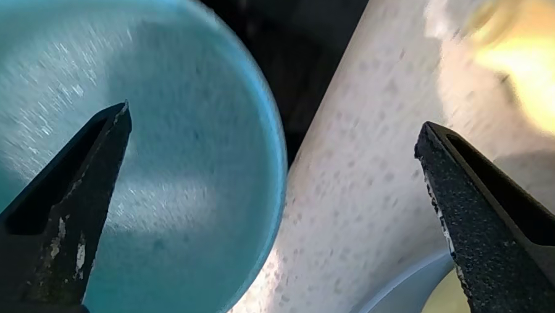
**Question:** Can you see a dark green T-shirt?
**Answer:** no

